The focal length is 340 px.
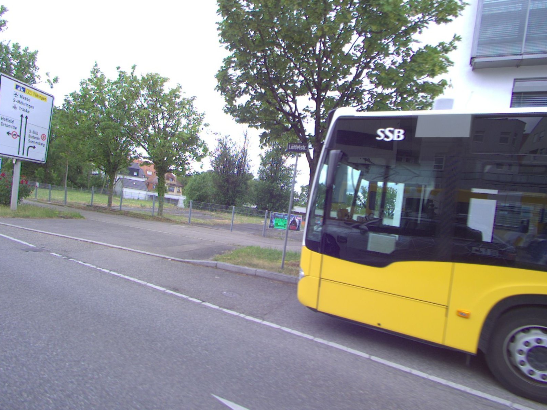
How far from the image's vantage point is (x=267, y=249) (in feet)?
33.8

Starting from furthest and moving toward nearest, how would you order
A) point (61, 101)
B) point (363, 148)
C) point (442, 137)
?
point (61, 101)
point (363, 148)
point (442, 137)

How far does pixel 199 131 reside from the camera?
58.5 feet

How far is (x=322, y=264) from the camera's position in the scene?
4370 mm

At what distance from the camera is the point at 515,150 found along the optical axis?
3608 millimetres

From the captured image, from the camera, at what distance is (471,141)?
3757 mm

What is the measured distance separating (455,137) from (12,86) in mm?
15824

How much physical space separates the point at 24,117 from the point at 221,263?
11948 millimetres

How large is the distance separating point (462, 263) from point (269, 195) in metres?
38.0

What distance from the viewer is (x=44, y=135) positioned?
14.9 metres

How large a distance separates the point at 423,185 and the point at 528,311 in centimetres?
160

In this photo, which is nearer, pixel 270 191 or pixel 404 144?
pixel 404 144

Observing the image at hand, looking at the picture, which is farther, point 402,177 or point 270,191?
point 270,191

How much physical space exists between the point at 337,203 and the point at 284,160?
122 ft

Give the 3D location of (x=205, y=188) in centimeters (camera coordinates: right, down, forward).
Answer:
(-1003, -238, 4906)

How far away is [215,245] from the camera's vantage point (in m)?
11.0

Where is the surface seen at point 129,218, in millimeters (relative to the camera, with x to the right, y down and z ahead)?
(-7288, 681, 16710)

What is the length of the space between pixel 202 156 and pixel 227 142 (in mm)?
24073

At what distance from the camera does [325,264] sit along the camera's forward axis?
173 inches

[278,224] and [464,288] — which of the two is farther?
[278,224]

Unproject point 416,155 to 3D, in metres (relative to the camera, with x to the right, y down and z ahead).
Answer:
(1.66, -0.55, 4.00)

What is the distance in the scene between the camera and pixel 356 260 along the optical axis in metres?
4.22

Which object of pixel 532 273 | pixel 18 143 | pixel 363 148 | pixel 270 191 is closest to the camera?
pixel 532 273
